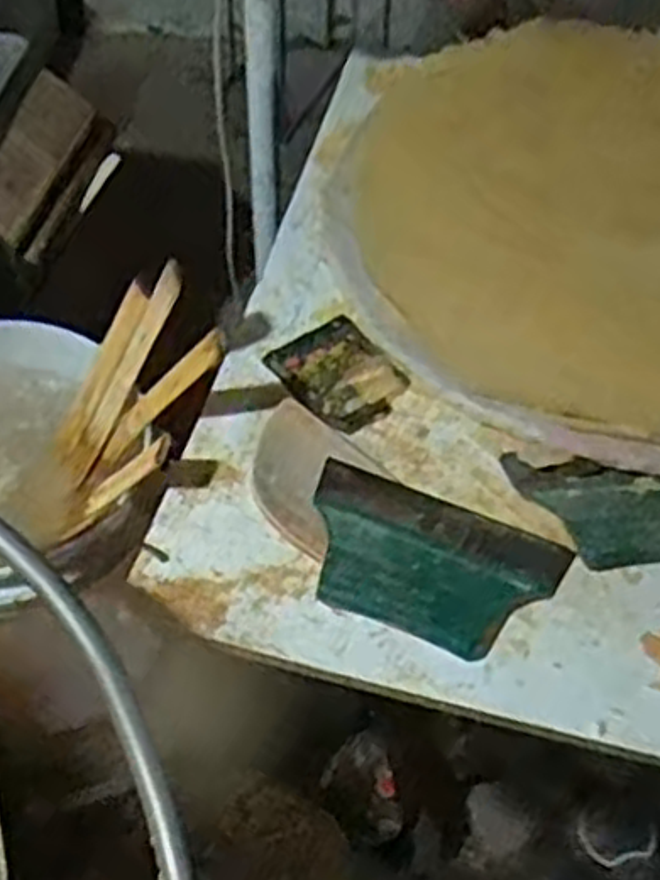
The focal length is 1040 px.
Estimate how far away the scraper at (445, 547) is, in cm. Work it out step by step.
Edge pixels: (314, 493), (559, 586)
Physical size ≈ 20.0 cm
Apparent size = √((559 − 314)² + (586 − 493)²) = 262 px
Distance = focal length × physical size / apparent size = 1040 × 20.0 / 262 = 79.4 cm
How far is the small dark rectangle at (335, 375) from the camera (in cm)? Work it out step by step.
Edge pixels: (299, 335), (381, 418)
Physical size ≈ 10.2 cm
Apparent size = √((381 − 299)² + (418 − 335)²) = 117 px
Distance = focal length × physical size / apparent size = 1040 × 10.2 / 117 = 90.7 cm
